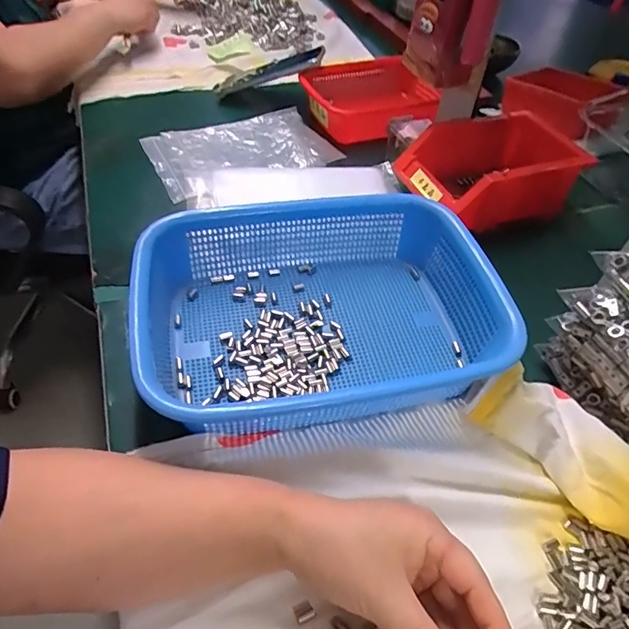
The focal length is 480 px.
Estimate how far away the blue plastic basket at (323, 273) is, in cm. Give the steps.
Endpoints: (127, 332), (509, 293)
Actual span ~ 32.2 cm
Apparent span = sqrt((509 - 127)**2 + (332 - 293)**2) = 384 px
Depth = focal length * actual span / apparent span = 480 * 32.2 / 384 = 40.3 cm
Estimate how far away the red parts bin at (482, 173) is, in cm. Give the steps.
Endpoints: (430, 126), (558, 212)
Actual span ~ 18.0 cm
Apparent span = sqrt((558 - 430)**2 + (212 - 126)**2) = 154 px
Depth = focal length * actual span / apparent span = 480 * 18.0 / 154 = 56.1 cm
